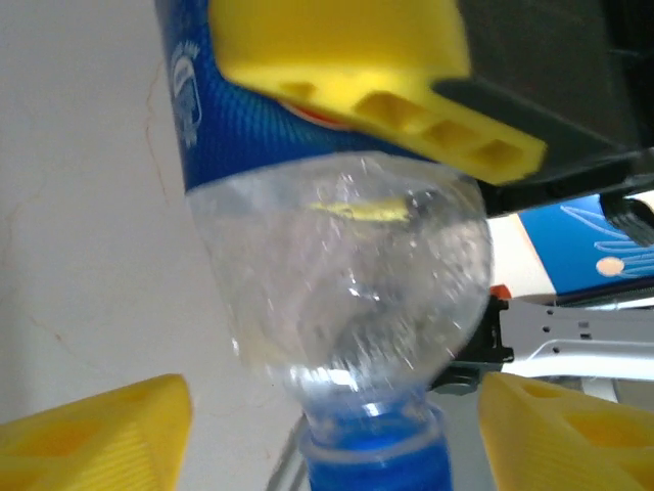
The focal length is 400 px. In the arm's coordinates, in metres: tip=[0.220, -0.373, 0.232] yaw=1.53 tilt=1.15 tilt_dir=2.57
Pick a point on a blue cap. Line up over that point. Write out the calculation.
Blue cap: pixel (373, 465)
Going straight down, the gripper lands at: (50, 424)
Offset right in the picture ≈ -0.005 m (as if seen from straight overhead; perspective puts the point's pixel right of the landing spot)
Offset up in the picture ≈ -0.014 m
Picture right, in the arm's axes = (cos(yaw), sin(yaw)) = (cos(1.53), sin(1.53)) = (0.041, 0.999)
Picture up, in the arm's axes = (-sin(yaw), cos(yaw)) = (-0.999, 0.041)
Move = offset right × picture right + offset up × picture up = -0.005 × (0.041, 0.999) + (-0.014) × (-0.999, 0.041) = (0.014, -0.006) m
Target = tip + move = (0.220, -0.373) + (0.014, -0.006) = (0.234, -0.379) m
Length of the move = √(0.014² + (-0.006)²) = 0.015 m
Already lined up (within 0.02 m)? 0.015 < 0.02, so yes
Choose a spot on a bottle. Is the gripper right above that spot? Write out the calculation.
Bottle: pixel (337, 266)
Going straight down, the gripper lands at: (50, 424)
Offset right in the picture ≈ -0.026 m (as if seen from straight overhead; perspective puts the point's pixel right of the landing spot)
Offset up in the picture ≈ 0.017 m
Picture right, in the arm's axes = (cos(yaw), sin(yaw)) = (cos(1.53), sin(1.53)) = (0.041, 0.999)
Picture up, in the arm's axes = (-sin(yaw), cos(yaw)) = (-0.999, 0.041)
Move = offset right × picture right + offset up × picture up = -0.026 × (0.041, 0.999) + 0.017 × (-0.999, 0.041) = (-0.018, -0.025) m
Target = tip + move = (0.220, -0.373) + (-0.018, -0.025) = (0.202, -0.398) m
Length of the move = √((-0.018)² + (-0.025)²) = 0.031 m
Lined up (within 0.02 m)? 0.031 ≥ 0.02, so no
